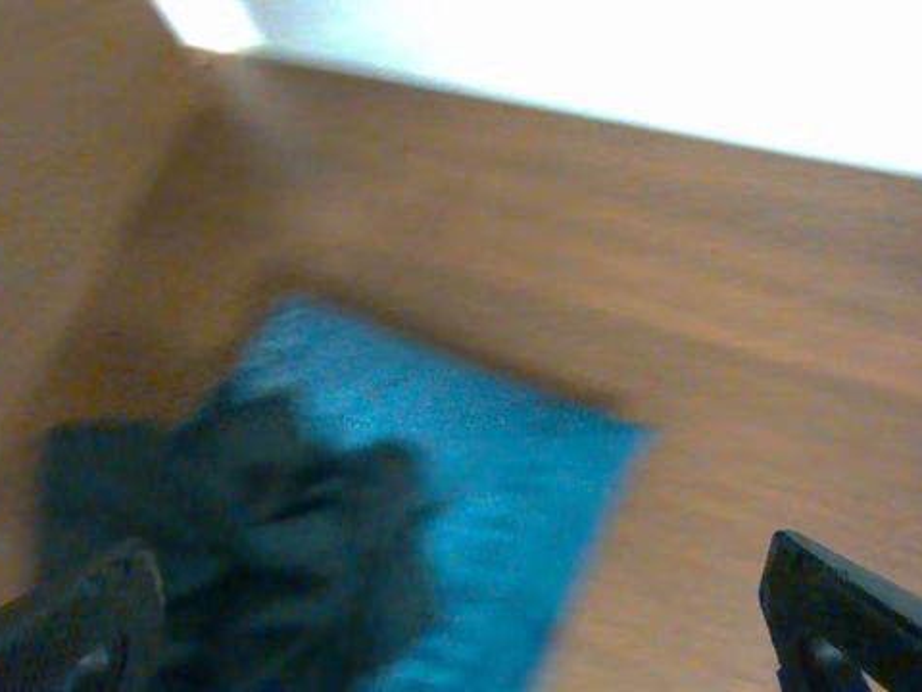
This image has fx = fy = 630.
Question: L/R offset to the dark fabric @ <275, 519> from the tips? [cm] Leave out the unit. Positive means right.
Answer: -9.5

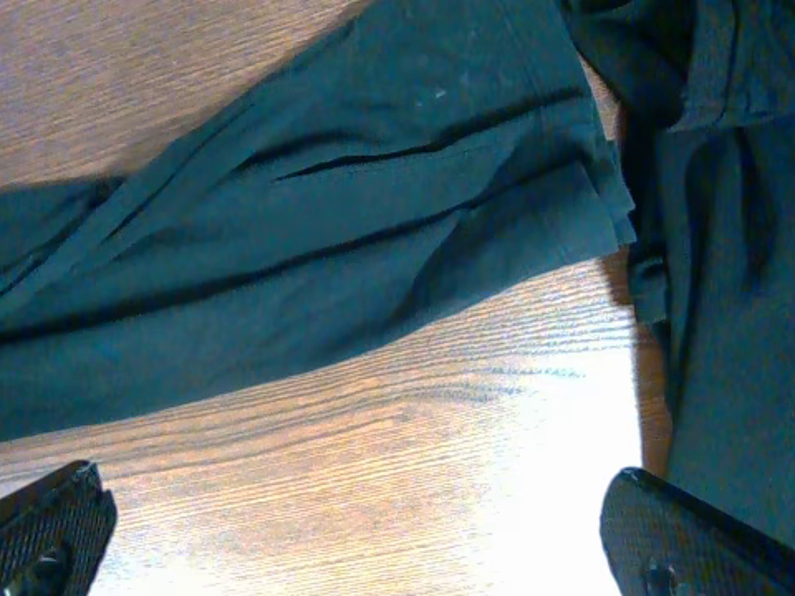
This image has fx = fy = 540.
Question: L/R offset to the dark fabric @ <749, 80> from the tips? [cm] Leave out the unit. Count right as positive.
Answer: 15.8

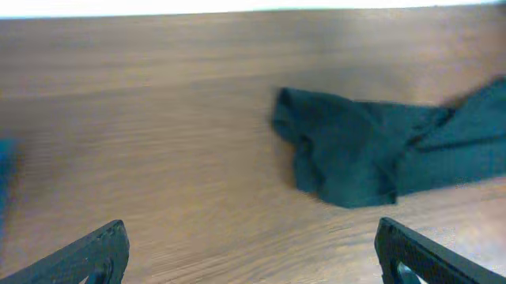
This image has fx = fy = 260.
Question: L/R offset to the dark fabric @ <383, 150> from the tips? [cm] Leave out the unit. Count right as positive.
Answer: 19.0

